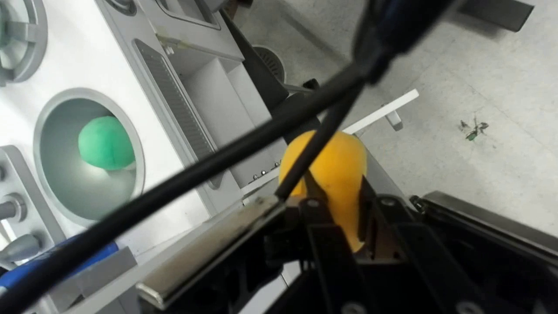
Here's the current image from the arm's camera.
Does the spot at x=61, y=117 appear closer to the camera than the spot at x=379, y=152 in this picture? -> yes
What's the length of the vector from the spot at x=379, y=152 to the spot at x=61, y=117 (millimetres)? -> 980
What's the distance between the spot at x=428, y=56 and the spot at x=181, y=37 (millimetres)? -> 860
camera to the spot at x=181, y=37 distance pls
I need it in millimetres. -> 470
Say the depth of the spot at x=536, y=42. I need it in millimetres. -> 932
the camera and the spot at x=428, y=56 less than 480 mm apart? -> no
Estimate, in the real 3D scene, the distance from the spot at x=438, y=151 to the spot at x=536, y=42. I need it in millimetres. -> 407
